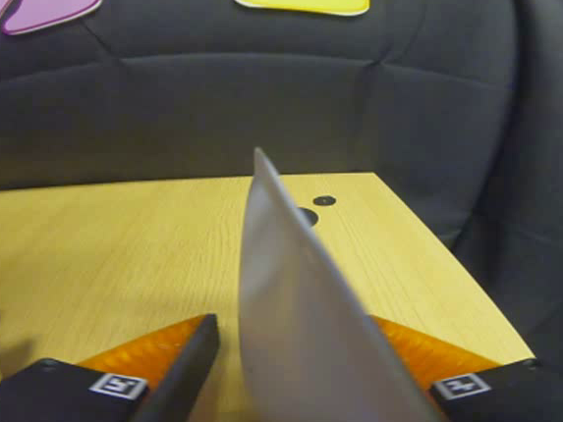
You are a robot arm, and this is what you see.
(1) Give me the range from the camera to the spot at (x=61, y=26). Measure in cm.
Solution: Maybe 24.0cm.
(2) Give me the range from the camera to the spot at (x=364, y=184). Measure in cm.
Solution: Maybe 40.6cm.
(3) Give me the range from the camera to the spot at (x=229, y=123). Measure in cm.
Solution: Maybe 37.9cm.
(4) Give me the range from the camera to the spot at (x=473, y=191). Measure in cm.
Solution: Maybe 49.6cm.
(5) Give me the range from the camera to the spot at (x=63, y=335). Measure in cm.
Solution: Maybe 17.5cm.
